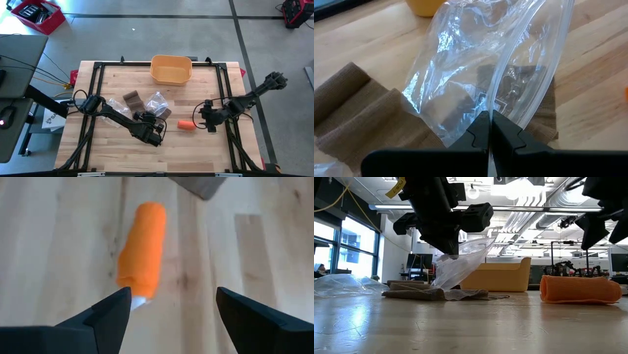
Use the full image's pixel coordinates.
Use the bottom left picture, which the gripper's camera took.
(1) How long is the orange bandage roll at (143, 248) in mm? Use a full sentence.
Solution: The maximum extent of the orange bandage roll at (143, 248) is roughly 126 mm.
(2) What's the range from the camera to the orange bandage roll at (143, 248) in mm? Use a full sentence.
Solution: In this image, the depth of the orange bandage roll at (143, 248) is roughly 176 mm.
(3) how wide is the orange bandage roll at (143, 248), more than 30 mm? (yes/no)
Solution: Yes.
